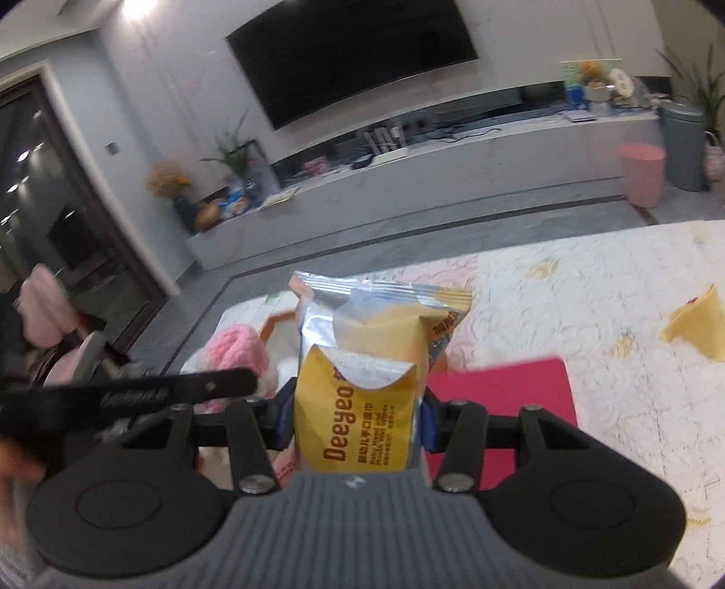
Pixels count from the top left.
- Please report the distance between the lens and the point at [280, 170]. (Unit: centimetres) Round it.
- The depth of the point at [280, 170] is 199 centimetres.
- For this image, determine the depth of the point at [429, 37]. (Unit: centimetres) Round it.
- Seen from the camera, the point at [429, 37] lies at a depth of 119 centimetres.
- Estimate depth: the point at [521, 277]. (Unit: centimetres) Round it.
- In camera coordinates, the point at [521, 277] has a depth of 46 centimetres.
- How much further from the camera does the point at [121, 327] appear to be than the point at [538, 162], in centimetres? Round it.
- Along the depth axis, the point at [121, 327] lies beyond the point at [538, 162] by 71 centimetres.
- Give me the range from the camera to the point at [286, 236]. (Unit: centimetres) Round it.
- The camera sees the point at [286, 236] at a depth of 198 centimetres.
